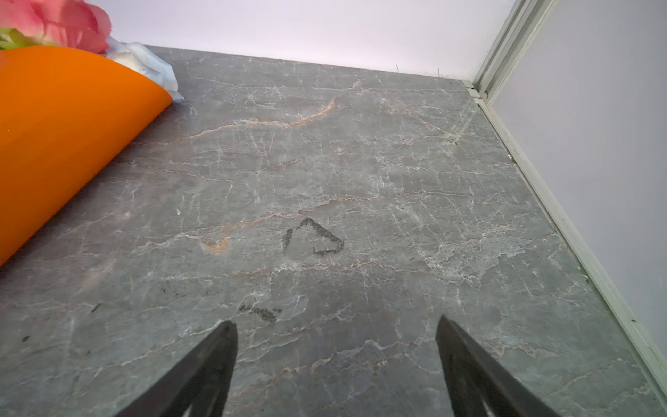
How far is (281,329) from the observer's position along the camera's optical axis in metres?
0.154

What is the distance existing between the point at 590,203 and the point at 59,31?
48.5cm

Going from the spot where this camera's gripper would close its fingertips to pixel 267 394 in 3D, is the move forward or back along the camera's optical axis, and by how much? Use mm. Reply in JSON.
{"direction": "forward", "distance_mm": 40}

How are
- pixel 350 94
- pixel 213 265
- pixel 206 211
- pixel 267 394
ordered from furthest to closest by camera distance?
pixel 350 94 → pixel 206 211 → pixel 213 265 → pixel 267 394

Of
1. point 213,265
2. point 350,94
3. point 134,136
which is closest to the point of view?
point 213,265

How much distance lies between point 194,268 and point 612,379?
29.9 centimetres

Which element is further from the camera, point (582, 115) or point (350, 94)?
point (350, 94)

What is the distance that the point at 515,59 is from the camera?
0.327 meters

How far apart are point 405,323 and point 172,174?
0.232 meters

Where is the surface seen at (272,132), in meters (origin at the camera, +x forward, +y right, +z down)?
(0.266, -0.074, -0.073)

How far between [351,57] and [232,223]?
0.326m

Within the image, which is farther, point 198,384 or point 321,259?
point 321,259

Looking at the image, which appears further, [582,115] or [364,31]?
[364,31]

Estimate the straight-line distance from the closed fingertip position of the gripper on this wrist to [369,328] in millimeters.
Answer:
76

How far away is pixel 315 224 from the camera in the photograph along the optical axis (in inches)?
7.99

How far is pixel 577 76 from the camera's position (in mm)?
249

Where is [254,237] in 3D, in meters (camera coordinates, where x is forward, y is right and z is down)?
(0.190, -0.067, 0.028)

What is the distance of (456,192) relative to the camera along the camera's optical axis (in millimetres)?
242

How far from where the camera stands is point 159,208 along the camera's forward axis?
19.6 centimetres

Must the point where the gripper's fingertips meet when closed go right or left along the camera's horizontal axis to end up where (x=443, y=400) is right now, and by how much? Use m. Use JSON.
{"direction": "right", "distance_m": 0.065}

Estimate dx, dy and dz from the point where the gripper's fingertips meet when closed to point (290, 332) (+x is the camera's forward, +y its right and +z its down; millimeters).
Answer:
(59, -30, 30)

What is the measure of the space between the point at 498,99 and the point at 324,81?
257mm

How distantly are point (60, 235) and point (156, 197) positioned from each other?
0.064 metres

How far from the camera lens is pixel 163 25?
35.0 cm

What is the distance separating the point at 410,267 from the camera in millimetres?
189

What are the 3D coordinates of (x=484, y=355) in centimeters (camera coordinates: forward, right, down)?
(7.3, 4.6, 4.5)

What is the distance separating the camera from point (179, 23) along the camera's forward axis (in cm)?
34.9
